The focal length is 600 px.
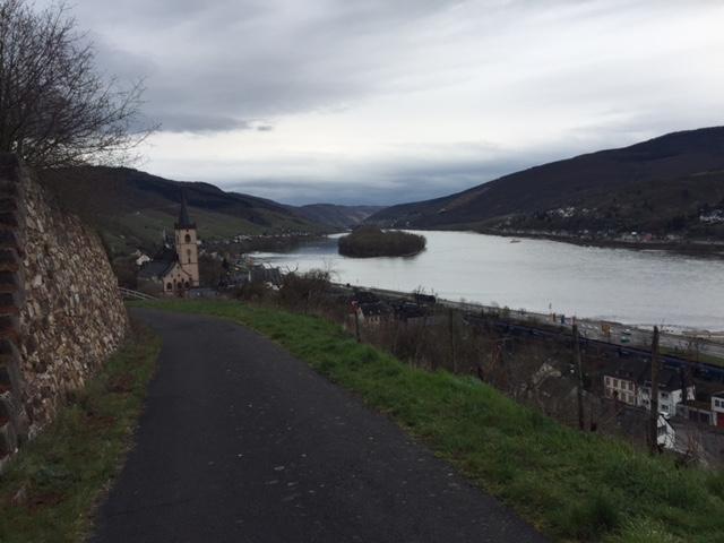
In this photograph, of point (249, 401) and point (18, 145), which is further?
point (18, 145)

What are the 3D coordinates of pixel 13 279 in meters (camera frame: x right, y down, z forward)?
(-3.46, 0.08, 5.95)

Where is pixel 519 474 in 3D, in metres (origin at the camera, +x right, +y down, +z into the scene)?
(1.16, 1.49, 4.41)

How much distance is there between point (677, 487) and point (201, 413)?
5.02 meters

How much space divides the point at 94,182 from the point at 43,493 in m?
7.90

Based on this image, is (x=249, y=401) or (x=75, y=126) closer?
(x=249, y=401)

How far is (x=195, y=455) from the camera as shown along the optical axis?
5.54m

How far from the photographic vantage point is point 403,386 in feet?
24.2

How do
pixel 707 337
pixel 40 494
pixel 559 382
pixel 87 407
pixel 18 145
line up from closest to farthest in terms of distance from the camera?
1. pixel 40 494
2. pixel 87 407
3. pixel 18 145
4. pixel 559 382
5. pixel 707 337

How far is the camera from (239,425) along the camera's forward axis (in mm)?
6398

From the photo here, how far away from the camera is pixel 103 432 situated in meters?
6.16

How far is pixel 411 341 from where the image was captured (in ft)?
42.9

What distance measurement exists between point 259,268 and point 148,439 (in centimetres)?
3674

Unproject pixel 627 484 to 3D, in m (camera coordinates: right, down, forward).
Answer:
(1.82, 1.47, 4.12)

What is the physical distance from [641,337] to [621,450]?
32.2 m

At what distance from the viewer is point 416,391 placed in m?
7.04

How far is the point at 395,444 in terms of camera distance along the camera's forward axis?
5469 millimetres

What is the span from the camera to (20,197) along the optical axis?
689 cm

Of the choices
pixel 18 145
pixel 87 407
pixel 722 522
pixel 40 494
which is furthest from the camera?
pixel 18 145

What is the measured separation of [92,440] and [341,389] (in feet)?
9.91

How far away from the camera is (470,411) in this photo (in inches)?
240

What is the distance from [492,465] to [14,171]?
6.30 metres
